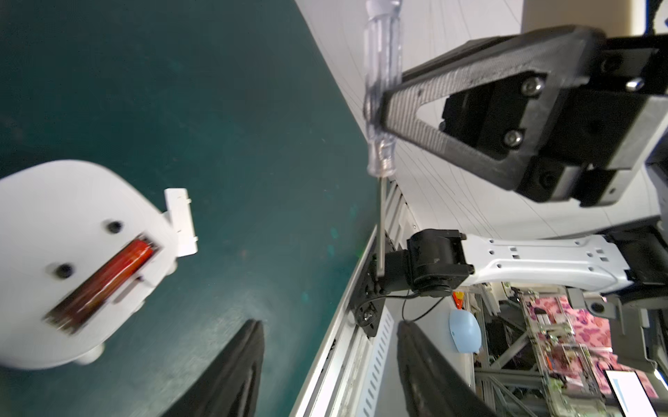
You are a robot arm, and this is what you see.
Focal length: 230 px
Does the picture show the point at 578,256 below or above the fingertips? In the picture, the point at 578,256 is above the fingertips.
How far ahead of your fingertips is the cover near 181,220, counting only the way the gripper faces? Roughly 4.5 in ahead of the tips.
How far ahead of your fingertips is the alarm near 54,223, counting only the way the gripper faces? Roughly 1.7 in ahead of the tips.
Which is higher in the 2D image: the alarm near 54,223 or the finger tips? In the 2D image, the alarm near 54,223 appears higher than the finger tips.
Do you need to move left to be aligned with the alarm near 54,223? yes
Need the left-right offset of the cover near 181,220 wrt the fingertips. Roughly 5.1 in left for the cover near 181,220.
